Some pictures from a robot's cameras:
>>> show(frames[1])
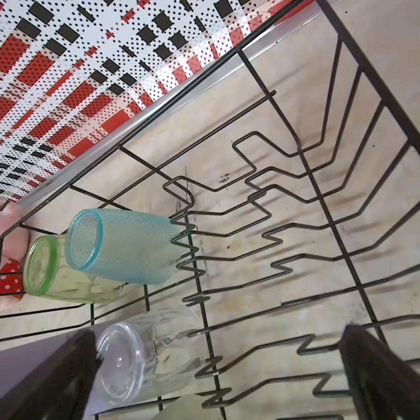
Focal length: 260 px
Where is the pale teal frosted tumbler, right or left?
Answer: Left
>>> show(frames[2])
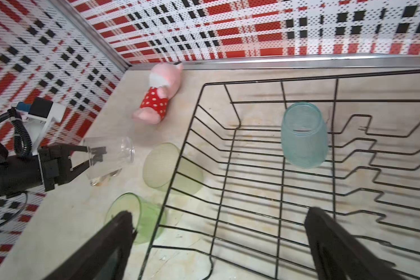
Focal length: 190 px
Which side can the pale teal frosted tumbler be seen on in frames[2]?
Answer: Right
